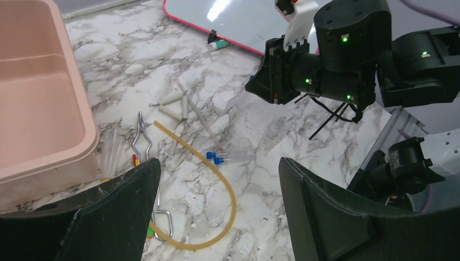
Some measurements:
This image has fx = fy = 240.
Would a gripper starting at the left edge of the image have more or less risk of hitting the pink plastic tub at pixel (48, 130) than one at the right edge?
More.
Would nudging the amber rubber tube at pixel (189, 247) a little to the right in the camera's view make the gap between the amber rubber tube at pixel (189, 247) and the gripper larger or smaller?
Smaller.
Compared with the right side of the image, does the left side show less or more of the pink plastic tub at pixel (48, 130)?
More.
Judging by the camera image, is 'the gripper is not to the left of the amber rubber tube at pixel (189, 247)' false or true?
True.
